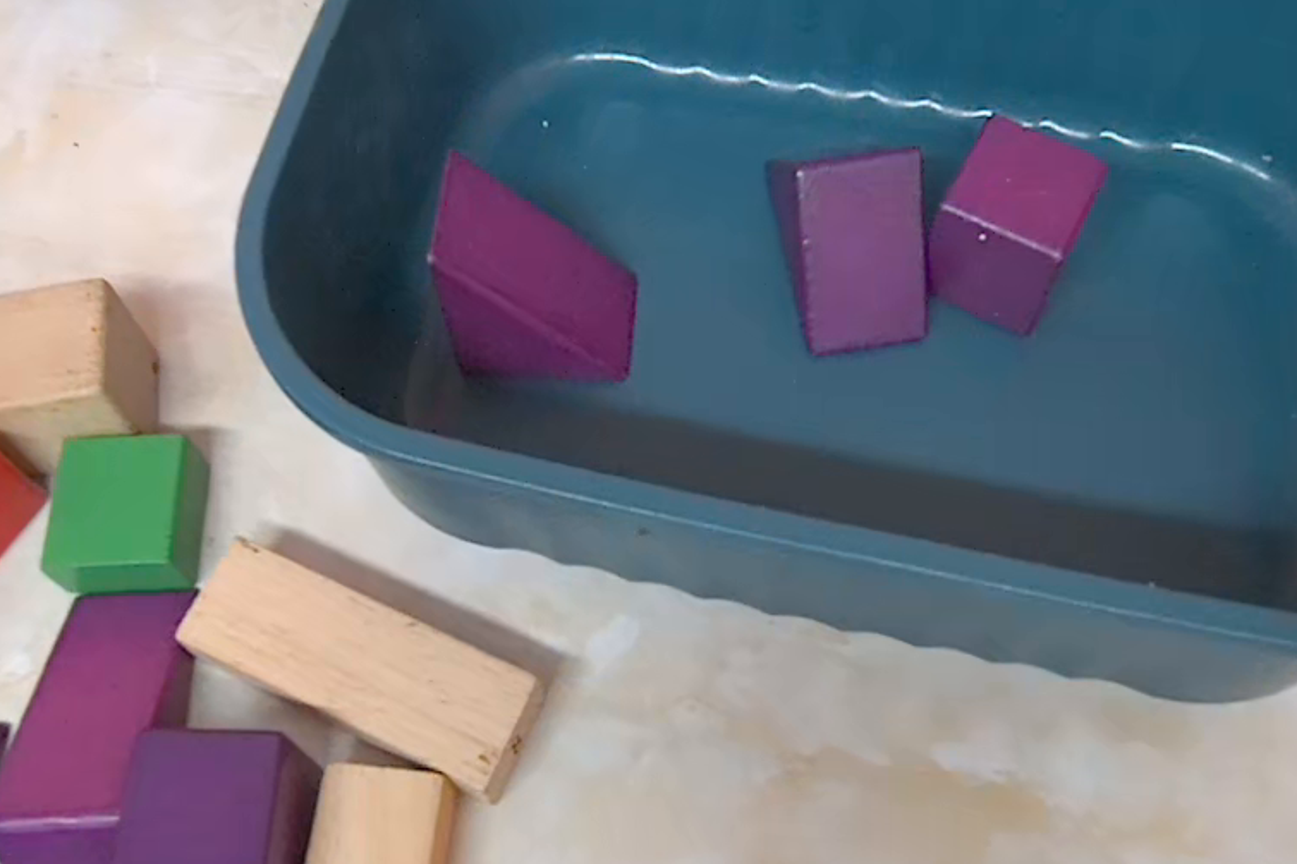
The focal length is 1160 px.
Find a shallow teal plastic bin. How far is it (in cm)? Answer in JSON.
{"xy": [1280, 468], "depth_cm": 26.2}
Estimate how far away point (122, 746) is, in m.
0.232
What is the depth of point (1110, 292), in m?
0.283
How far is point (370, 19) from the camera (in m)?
0.255
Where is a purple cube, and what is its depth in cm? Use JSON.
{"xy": [1017, 203], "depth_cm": 26.1}
